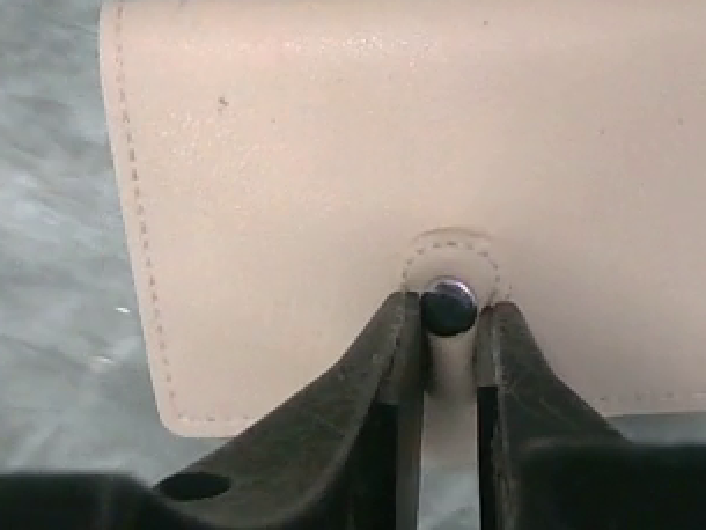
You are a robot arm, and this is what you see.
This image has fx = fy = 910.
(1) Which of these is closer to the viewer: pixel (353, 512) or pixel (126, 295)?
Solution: Going with pixel (353, 512).
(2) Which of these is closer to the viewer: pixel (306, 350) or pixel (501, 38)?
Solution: Going with pixel (501, 38).
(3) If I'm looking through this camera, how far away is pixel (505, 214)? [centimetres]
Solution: That's 14.6 cm.
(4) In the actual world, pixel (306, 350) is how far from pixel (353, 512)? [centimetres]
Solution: approx 8.0 cm
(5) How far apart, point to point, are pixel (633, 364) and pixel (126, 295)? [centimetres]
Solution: ~9.1 cm
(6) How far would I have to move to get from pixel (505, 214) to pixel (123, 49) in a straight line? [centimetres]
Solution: I get 6.5 cm.
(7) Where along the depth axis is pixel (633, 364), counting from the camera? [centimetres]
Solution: Its depth is about 15.1 cm.
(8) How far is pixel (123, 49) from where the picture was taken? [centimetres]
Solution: About 14.5 cm from the camera.
